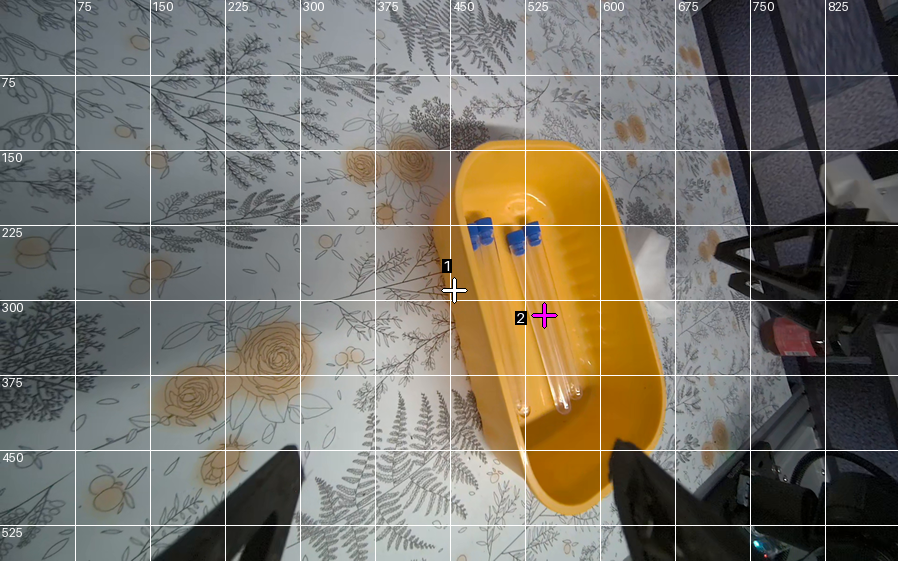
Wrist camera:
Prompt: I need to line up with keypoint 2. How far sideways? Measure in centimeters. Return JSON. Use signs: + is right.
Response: {"right_cm": 8.4}

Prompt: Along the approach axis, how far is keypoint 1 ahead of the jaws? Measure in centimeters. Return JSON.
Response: {"answer_cm": 14.0}

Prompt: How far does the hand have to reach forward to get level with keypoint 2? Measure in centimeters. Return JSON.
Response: {"answer_cm": 18.3}

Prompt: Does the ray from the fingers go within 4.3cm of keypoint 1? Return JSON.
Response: {"answer": true}

